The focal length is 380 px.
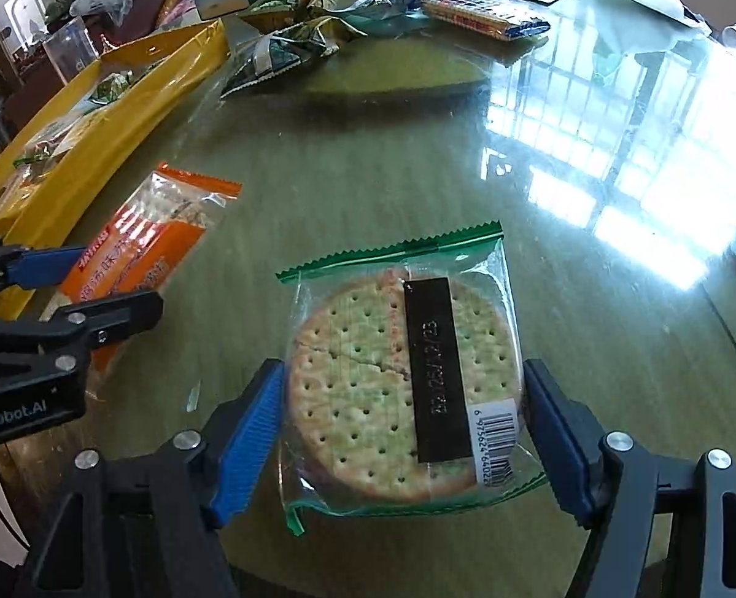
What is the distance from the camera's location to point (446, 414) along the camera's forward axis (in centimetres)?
10.2

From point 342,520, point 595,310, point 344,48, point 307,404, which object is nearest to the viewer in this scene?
point 307,404

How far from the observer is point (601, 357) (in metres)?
0.144

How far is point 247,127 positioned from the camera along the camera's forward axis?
270 mm

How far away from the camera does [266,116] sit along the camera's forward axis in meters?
0.273

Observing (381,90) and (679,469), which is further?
(381,90)

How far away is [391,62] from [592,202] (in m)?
0.186

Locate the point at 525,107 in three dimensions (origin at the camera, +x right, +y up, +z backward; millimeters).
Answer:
(113, 138, -231)

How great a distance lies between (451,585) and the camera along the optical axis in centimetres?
11.2

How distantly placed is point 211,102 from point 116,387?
26.7 centimetres

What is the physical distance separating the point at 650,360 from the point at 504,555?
10.8cm

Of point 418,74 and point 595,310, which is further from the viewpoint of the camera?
point 418,74

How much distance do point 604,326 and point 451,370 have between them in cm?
9.5

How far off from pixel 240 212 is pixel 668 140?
313 millimetres

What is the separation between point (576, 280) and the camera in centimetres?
16.5

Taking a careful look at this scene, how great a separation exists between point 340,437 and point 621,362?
12.7 cm

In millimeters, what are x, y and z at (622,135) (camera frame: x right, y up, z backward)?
(181, 115, -206)

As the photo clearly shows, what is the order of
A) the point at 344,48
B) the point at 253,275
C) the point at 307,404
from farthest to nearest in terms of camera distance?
the point at 344,48
the point at 253,275
the point at 307,404

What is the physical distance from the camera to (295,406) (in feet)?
0.366

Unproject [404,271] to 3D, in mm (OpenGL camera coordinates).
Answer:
(13, 9, -130)

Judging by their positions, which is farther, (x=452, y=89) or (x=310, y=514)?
(x=452, y=89)

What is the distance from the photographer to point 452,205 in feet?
0.654

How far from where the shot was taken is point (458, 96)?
0.812 feet
